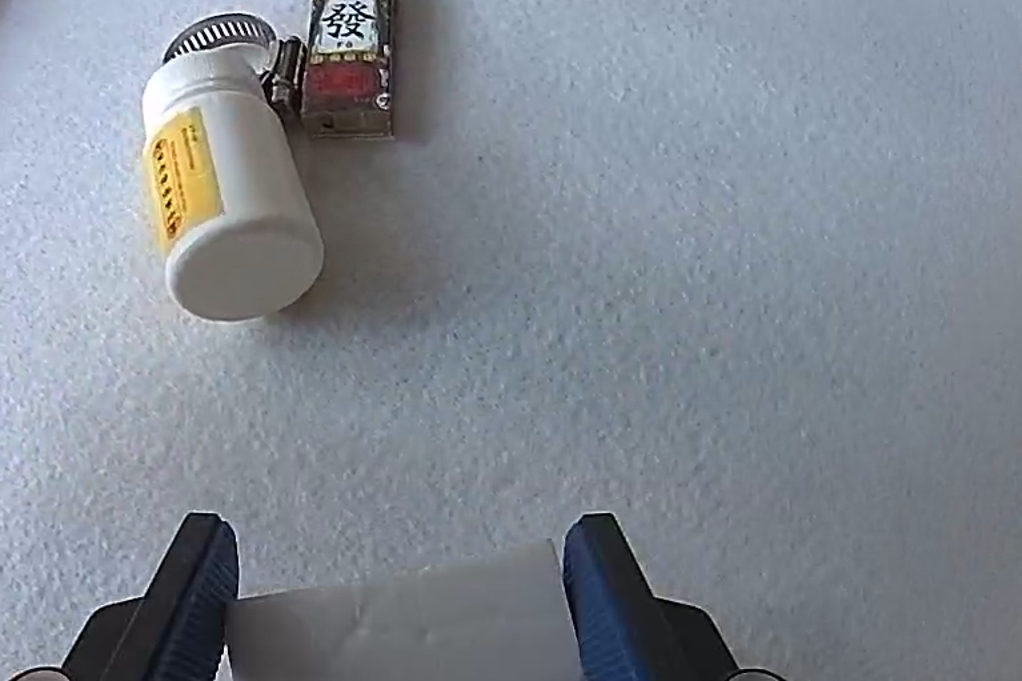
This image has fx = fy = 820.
For someone being photographed and looking back at this camera, is the white bottle at (225, 189) on their right or left?
Answer:
right
If the robot turns its camera a little to the right, does the white bottle at (225, 189) move toward the middle of the view?
Answer:
no
